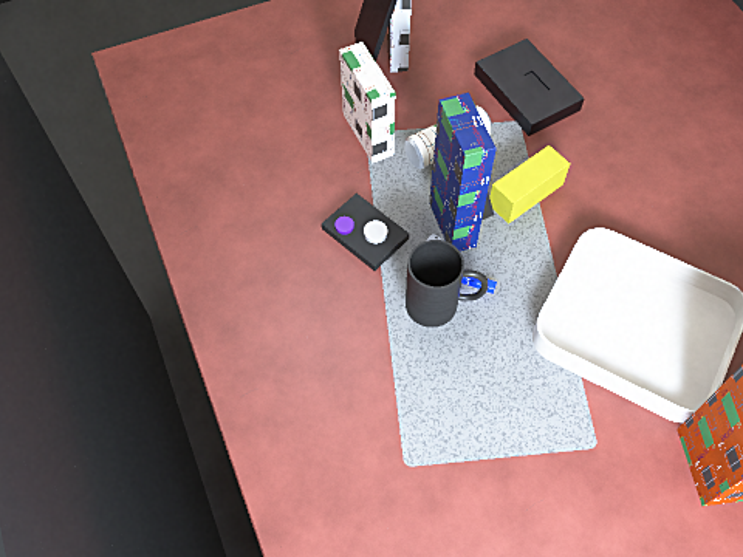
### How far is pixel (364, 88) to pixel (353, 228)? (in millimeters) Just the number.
202

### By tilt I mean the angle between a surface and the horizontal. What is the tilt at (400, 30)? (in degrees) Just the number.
90

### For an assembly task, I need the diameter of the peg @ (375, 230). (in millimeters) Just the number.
35

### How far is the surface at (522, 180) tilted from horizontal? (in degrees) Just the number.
0

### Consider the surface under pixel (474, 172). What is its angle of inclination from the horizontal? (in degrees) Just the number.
90

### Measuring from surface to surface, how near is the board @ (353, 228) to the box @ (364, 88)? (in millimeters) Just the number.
71

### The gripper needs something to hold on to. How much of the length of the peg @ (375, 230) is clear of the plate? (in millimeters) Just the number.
8

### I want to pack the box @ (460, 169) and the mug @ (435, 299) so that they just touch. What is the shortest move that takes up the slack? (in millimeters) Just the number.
51

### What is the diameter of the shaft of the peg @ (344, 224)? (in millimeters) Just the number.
28

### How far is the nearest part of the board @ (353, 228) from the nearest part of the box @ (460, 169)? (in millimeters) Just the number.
49

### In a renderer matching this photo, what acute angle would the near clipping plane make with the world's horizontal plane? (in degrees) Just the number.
29

